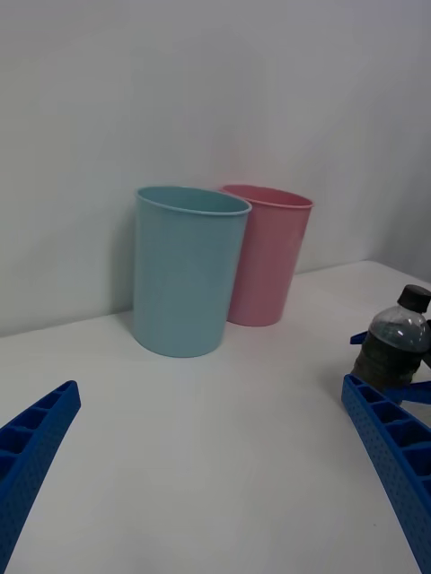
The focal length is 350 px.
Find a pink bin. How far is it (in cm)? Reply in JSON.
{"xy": [264, 256], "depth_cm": 55.2}
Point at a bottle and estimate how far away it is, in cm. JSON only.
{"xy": [396, 345], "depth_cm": 41.3}
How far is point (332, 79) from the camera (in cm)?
67.9
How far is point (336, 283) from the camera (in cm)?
85.5
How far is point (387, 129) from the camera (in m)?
0.86
